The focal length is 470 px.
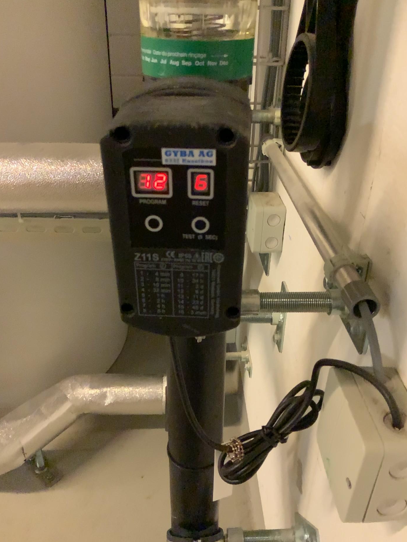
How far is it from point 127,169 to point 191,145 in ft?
0.12

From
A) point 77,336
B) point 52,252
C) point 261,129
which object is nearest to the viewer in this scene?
point 261,129

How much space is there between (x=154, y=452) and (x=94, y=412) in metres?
0.19

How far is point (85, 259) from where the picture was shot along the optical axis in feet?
4.24

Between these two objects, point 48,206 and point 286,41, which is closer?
point 286,41

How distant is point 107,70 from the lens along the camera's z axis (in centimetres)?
125

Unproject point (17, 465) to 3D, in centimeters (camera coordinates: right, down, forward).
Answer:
(-46, 48, 117)

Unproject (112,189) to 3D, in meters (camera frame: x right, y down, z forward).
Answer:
(-0.07, -0.06, 0.35)

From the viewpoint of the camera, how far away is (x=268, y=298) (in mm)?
434

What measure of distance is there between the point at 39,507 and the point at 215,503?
0.64m

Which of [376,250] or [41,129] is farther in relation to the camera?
[41,129]

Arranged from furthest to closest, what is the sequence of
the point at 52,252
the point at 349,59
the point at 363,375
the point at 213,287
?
the point at 52,252, the point at 349,59, the point at 363,375, the point at 213,287

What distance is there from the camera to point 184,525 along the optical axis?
0.57 metres

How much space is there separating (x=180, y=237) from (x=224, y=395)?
4.22 ft

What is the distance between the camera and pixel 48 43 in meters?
0.99

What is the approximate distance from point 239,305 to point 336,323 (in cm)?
27

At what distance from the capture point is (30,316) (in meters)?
1.19

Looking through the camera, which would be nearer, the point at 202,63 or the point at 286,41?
the point at 202,63

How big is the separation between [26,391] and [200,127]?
1212 mm

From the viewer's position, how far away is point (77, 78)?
1095 mm

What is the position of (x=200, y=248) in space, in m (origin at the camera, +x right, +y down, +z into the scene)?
(0.00, -0.01, 0.25)

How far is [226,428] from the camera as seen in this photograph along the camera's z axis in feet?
4.40

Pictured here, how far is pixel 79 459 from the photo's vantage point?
121 centimetres
